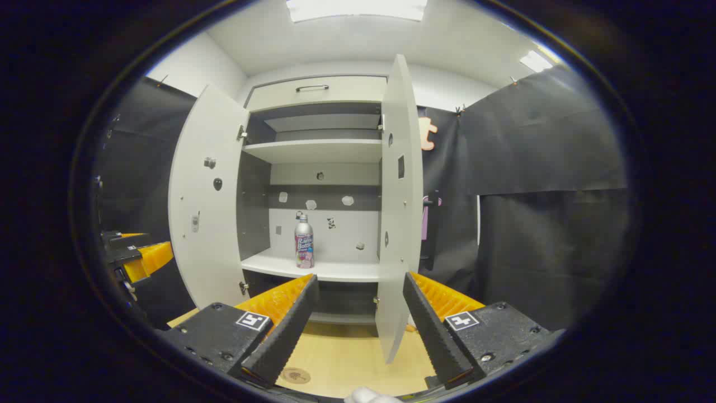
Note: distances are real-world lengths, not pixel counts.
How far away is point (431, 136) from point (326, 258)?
3.250 feet

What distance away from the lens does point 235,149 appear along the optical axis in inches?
17.16

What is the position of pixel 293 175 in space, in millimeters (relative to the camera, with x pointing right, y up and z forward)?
(-277, 147, 720)

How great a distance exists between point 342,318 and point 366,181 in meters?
0.619

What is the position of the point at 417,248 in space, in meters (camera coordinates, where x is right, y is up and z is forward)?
(0.079, -0.065, 0.228)

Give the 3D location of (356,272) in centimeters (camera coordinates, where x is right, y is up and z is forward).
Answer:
(-0.6, -23.9, 52.8)

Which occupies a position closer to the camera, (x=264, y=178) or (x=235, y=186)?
(x=235, y=186)

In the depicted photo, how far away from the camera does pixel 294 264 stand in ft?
1.852

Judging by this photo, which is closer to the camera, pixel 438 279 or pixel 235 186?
pixel 235 186

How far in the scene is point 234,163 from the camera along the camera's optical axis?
1.453 feet

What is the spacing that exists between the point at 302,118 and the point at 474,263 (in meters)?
1.287

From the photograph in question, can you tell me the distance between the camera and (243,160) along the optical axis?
494 mm

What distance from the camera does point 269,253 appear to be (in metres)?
0.641

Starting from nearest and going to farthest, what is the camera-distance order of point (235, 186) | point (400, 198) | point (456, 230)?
1. point (400, 198)
2. point (235, 186)
3. point (456, 230)

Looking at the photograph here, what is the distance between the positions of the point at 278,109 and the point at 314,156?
24.6 centimetres

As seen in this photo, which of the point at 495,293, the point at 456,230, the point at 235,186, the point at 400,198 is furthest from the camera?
the point at 456,230

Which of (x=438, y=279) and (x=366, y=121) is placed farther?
(x=438, y=279)

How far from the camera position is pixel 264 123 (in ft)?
1.889

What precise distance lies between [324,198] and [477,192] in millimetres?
834

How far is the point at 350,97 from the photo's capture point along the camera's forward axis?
47.0 centimetres

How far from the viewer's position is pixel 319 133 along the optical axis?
71.5cm

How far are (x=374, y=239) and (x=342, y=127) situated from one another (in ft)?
1.833

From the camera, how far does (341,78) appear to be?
1.535 feet
